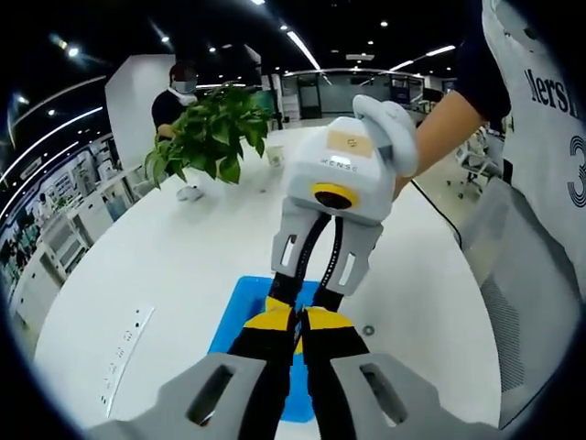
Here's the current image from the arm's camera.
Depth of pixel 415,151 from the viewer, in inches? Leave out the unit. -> 3.7
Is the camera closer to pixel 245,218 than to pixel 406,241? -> no
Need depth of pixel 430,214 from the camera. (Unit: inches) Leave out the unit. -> 15.2
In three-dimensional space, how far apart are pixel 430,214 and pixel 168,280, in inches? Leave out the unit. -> 23.7
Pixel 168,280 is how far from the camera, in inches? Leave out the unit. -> 12.3
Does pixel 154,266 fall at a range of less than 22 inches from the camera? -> yes
